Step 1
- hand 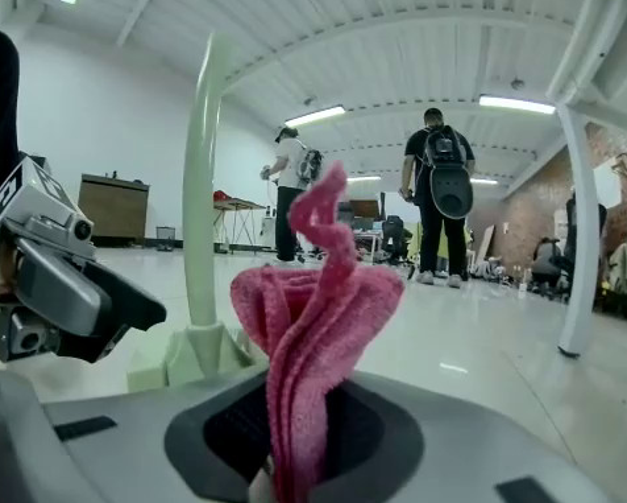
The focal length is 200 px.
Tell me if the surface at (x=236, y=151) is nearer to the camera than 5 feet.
No
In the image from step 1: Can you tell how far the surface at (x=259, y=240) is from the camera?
Around 13.7 feet
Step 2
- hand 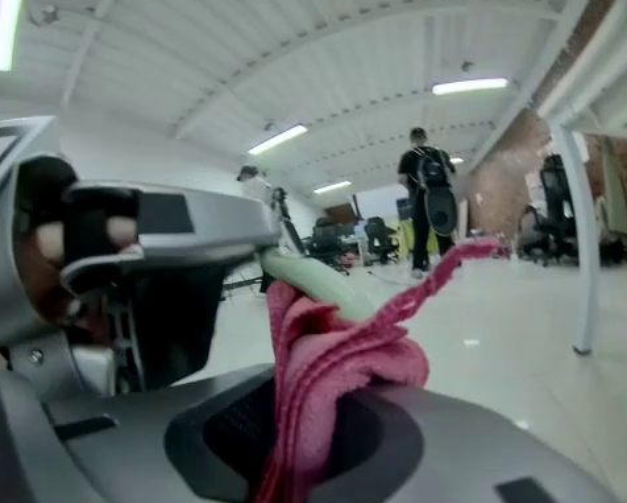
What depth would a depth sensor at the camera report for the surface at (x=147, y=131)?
Around 7.6 feet
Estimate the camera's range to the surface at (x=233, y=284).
Around 11.9 feet
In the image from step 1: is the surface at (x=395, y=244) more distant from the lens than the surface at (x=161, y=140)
Yes
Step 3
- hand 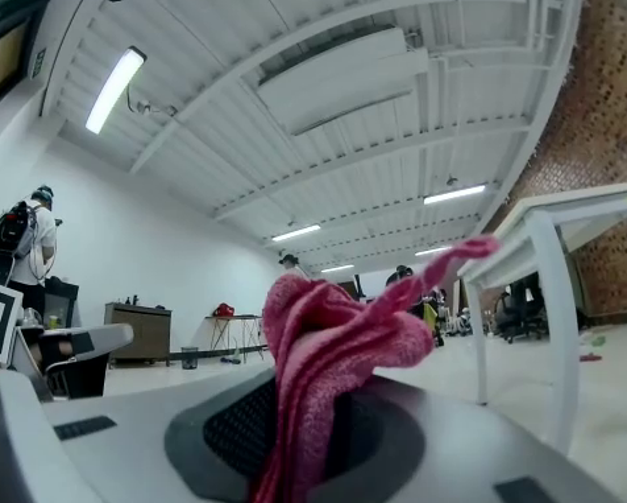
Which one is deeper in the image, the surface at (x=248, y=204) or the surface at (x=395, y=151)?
The surface at (x=248, y=204)
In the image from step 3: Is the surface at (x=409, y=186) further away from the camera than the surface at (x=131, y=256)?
Yes
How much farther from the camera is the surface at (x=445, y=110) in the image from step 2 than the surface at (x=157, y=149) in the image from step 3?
3.0 feet
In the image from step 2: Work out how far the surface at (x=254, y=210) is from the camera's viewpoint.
Around 0.3 feet
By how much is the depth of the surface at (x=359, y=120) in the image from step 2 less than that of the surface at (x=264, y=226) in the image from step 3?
3.8 feet
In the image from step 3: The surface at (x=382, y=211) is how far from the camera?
Around 13.9 feet
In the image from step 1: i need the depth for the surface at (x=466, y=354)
Around 1.1 feet
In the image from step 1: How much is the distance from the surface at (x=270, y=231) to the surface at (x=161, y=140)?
Around 8.9 feet
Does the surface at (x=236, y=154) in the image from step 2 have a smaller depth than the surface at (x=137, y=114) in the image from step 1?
No
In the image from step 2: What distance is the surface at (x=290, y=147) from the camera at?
Around 13.8 feet
